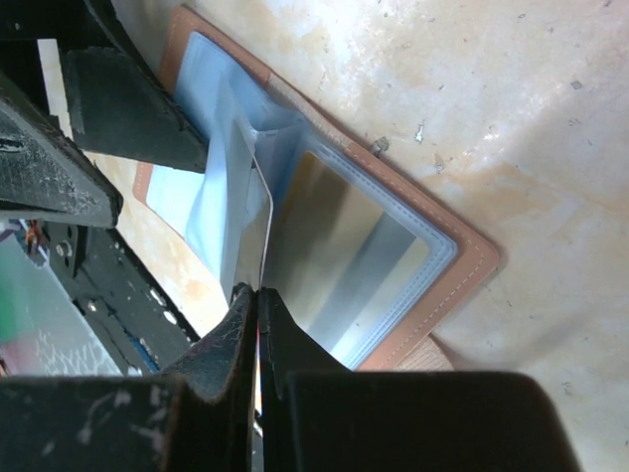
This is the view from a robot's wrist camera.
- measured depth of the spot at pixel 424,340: 15 cm
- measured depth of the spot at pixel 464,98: 12 cm
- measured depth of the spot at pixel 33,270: 40 cm
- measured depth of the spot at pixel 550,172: 12 cm
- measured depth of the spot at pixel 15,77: 18 cm
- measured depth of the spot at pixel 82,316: 35 cm
